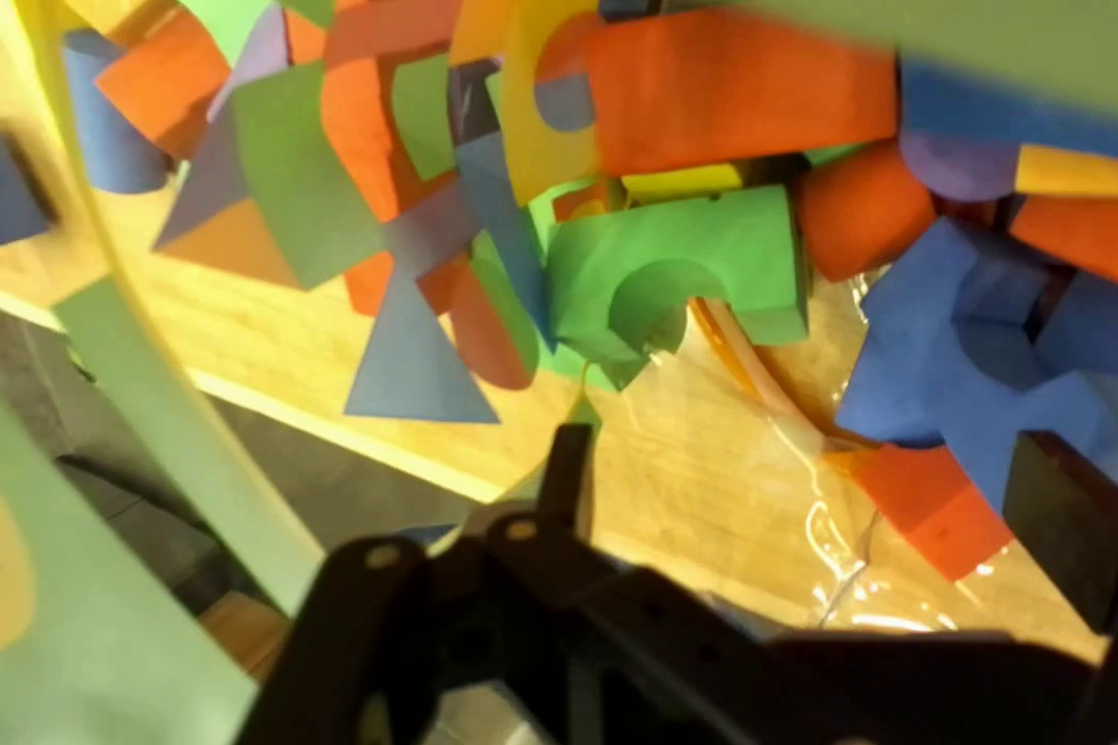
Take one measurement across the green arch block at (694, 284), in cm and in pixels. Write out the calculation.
Physical size ~ 7.9 cm
Endpoints: (547, 314), (804, 262)
Apparent size = sqrt((804 - 547)**2 + (314 - 262)**2) = 262 px
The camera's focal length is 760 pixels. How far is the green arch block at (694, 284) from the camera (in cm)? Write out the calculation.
Depth = focal length * physical size / apparent size = 760 * 7.9 / 262 = 22.9 cm
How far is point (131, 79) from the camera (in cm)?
34.4
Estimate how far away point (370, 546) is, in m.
0.104
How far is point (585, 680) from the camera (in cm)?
9.4
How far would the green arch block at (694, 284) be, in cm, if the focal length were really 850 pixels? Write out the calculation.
Depth = focal length * physical size / apparent size = 850 * 7.9 / 262 = 25.6 cm
